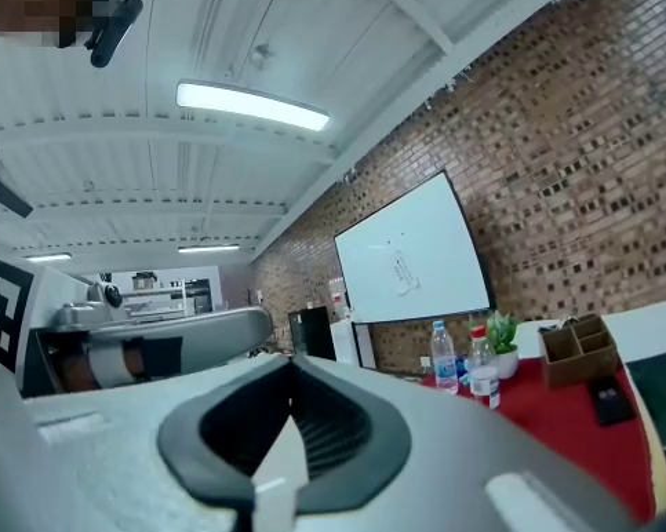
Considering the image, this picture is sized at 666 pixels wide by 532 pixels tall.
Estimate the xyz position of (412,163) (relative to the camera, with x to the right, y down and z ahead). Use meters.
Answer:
(0.744, -0.905, 1.745)

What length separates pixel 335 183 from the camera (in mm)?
2548

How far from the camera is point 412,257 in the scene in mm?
1525

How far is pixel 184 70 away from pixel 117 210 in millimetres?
2344

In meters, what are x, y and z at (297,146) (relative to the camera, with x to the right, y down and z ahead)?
(-0.378, -1.385, 2.173)

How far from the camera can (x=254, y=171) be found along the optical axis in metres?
2.57

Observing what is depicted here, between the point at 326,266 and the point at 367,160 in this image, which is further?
the point at 326,266

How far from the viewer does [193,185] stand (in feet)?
7.75

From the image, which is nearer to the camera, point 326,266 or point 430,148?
point 430,148

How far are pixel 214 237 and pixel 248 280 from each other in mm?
1470

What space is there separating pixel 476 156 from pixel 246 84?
1.92m

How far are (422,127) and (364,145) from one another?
2.238 ft

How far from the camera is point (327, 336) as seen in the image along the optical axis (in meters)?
2.81

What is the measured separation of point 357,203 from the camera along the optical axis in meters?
2.30

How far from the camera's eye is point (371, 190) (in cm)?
214.4

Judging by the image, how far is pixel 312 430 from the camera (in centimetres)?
9.8

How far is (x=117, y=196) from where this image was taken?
6.100 ft

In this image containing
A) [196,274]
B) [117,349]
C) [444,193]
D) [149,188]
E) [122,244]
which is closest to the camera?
[117,349]

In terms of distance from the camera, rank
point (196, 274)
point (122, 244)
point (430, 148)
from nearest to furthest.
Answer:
point (430, 148) → point (122, 244) → point (196, 274)

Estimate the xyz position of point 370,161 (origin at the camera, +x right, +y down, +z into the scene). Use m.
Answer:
(0.427, -1.105, 2.108)

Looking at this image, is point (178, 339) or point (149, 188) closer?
point (178, 339)

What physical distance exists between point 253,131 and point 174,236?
3112 millimetres

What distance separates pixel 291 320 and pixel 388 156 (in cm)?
235.6
